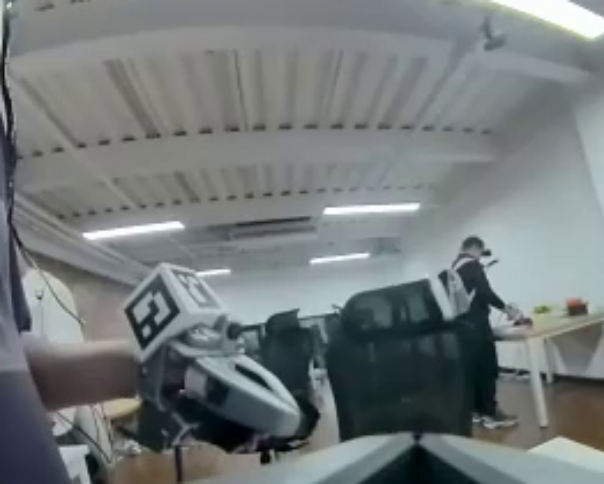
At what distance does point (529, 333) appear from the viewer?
2.107 m

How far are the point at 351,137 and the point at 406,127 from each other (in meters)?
0.620

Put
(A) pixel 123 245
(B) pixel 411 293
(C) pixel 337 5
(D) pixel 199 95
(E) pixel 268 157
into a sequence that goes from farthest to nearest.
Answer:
1. (A) pixel 123 245
2. (E) pixel 268 157
3. (D) pixel 199 95
4. (C) pixel 337 5
5. (B) pixel 411 293

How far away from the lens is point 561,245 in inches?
104.36

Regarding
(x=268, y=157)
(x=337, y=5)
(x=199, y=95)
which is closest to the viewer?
(x=337, y=5)

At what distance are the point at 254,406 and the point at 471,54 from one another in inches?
91.91

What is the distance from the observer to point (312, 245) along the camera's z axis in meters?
5.419

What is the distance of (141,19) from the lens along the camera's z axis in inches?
73.95

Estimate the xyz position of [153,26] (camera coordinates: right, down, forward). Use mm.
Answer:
(-887, -1180, 1866)

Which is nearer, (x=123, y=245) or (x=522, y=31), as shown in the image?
(x=522, y=31)

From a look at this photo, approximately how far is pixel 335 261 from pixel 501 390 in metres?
3.013

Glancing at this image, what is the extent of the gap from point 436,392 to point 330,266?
4.440 m

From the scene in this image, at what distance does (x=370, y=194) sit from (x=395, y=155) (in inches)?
62.80

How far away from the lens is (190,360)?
279mm

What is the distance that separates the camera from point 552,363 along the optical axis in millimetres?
2897

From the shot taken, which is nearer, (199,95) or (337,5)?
(337,5)

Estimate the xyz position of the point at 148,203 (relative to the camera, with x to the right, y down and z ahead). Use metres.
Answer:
(-2.191, -0.544, 5.140)

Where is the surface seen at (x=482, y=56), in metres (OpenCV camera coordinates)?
(1.096, -1.258, 1.943)

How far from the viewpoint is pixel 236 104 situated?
3.216m

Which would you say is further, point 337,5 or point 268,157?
point 268,157

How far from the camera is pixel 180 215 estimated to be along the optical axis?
5141 millimetres

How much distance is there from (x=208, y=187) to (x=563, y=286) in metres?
4.445

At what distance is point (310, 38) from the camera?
1947 mm
